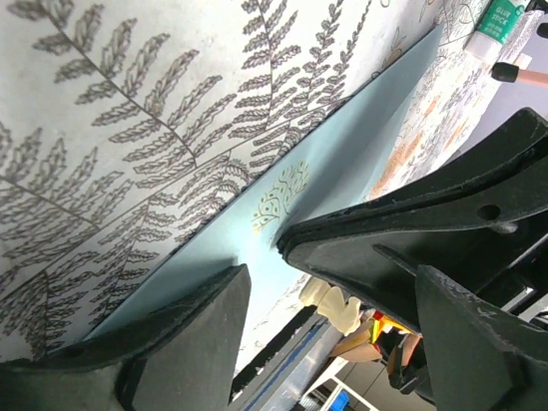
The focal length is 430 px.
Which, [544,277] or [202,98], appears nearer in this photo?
[202,98]

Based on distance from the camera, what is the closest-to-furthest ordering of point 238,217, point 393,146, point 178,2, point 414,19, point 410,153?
point 178,2 → point 238,217 → point 414,19 → point 393,146 → point 410,153

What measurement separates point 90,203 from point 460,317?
78 mm

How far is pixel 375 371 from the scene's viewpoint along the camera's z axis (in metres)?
4.837

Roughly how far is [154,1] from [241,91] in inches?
1.26

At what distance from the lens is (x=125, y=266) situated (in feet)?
0.327

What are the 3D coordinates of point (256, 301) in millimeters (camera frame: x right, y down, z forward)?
(-8, 45, 200)

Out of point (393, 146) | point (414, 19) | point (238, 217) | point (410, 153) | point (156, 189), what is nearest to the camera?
point (156, 189)

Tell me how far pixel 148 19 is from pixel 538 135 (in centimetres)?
15.8

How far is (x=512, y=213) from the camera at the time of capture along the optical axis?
15.0cm

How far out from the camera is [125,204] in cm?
8.7

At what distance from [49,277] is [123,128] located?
0.101ft

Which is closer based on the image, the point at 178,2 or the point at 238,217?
the point at 178,2

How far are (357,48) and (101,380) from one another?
0.113 meters

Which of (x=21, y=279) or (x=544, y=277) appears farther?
(x=544, y=277)

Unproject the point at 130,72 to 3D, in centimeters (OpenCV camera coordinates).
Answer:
(-2.2, -2.0, 7.0)

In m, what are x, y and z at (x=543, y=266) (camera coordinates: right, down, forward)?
(0.112, 0.026, 0.164)

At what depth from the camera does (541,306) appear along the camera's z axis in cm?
16.5

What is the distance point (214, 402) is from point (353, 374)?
16.852 ft

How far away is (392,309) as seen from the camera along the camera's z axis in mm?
179

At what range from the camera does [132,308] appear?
11.2cm

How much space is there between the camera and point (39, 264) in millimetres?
79

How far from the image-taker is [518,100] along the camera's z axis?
0.668 m
